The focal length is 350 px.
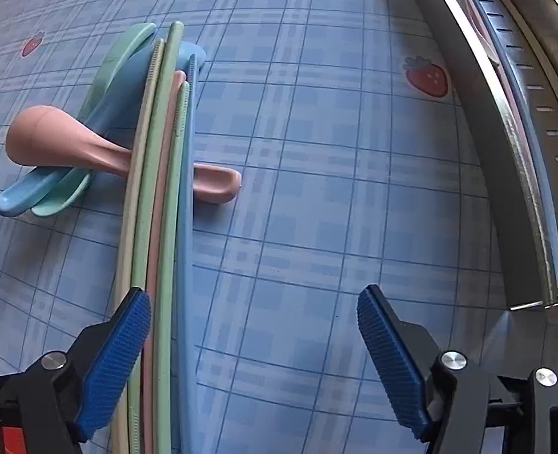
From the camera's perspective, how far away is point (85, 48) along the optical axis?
213 millimetres

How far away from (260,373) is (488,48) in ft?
0.686

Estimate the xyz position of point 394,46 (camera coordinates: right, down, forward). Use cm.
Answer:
(7.0, -10.4, 17.8)

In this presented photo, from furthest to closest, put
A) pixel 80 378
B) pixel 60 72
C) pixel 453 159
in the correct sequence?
pixel 60 72 → pixel 453 159 → pixel 80 378

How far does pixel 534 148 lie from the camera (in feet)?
0.469

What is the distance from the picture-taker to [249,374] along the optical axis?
138 mm

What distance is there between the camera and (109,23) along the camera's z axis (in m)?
0.219

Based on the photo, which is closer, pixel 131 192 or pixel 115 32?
pixel 131 192

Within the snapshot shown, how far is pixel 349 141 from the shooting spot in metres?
0.163

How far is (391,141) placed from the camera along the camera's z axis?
6.32 inches

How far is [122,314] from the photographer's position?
0.091 metres

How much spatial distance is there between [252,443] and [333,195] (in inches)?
4.51

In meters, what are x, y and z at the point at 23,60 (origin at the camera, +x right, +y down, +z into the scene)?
(-0.226, -0.145, 0.226)

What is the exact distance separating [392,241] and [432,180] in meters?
0.036

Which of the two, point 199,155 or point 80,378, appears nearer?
point 80,378

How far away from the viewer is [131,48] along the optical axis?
0.182m

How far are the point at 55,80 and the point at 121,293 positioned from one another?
0.185m

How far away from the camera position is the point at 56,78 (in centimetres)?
20.8

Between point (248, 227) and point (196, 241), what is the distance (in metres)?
0.025

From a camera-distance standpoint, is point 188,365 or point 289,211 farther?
point 289,211

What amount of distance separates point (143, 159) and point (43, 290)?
0.095 metres

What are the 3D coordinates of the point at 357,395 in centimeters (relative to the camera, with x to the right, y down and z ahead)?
(3.3, 6.9, 13.0)

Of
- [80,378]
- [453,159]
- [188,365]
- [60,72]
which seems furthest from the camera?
[60,72]
